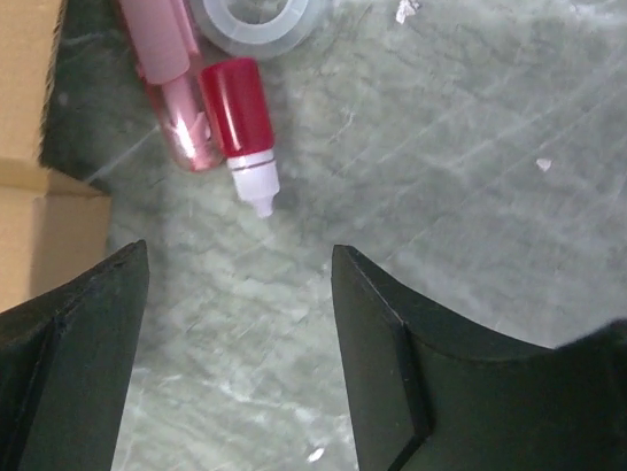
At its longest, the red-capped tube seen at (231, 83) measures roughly 59 mm.
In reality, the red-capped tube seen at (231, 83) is 20 mm wide.
